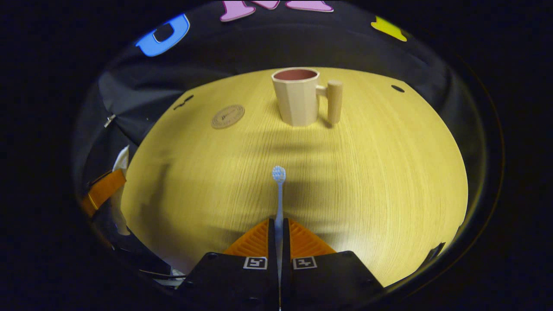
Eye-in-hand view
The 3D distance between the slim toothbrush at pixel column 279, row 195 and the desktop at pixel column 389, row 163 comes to 0.18 meters.
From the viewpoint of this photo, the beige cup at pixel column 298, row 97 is 0.19 meters away.
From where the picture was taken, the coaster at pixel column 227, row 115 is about 0.30 meters away.
